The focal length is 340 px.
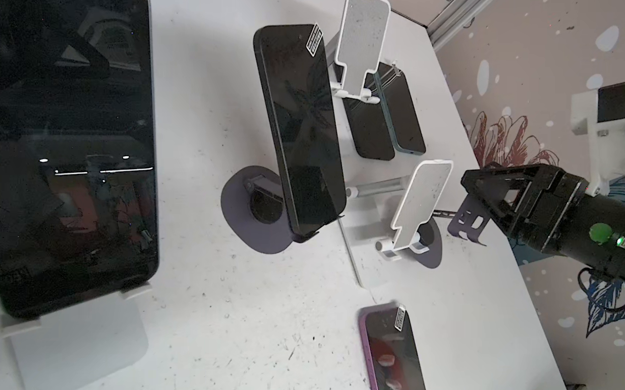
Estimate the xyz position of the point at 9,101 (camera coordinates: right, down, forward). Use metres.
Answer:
(-0.109, -0.031, 0.129)

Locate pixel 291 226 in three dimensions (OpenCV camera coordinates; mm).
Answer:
(-16, 24, 274)

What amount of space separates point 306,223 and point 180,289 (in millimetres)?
109

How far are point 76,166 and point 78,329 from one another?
11.8cm

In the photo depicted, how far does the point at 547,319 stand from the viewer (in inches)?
24.85

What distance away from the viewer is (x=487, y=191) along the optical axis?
13.45 inches

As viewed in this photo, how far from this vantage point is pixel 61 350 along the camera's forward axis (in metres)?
0.203

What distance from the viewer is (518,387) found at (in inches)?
18.36

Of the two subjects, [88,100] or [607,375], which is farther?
[607,375]

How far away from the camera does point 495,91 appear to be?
71.5 cm

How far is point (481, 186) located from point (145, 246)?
30.7 cm

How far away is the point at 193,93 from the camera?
0.346 metres

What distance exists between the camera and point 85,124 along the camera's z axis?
0.147m

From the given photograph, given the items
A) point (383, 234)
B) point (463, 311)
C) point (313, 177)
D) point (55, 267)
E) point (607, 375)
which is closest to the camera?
point (55, 267)

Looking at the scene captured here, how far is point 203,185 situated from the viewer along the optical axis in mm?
312

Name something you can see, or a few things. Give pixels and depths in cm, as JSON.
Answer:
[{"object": "glossy black phone", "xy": [32, 132], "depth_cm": 13.6}]

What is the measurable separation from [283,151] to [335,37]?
0.178 meters

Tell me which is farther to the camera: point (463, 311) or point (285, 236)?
point (463, 311)
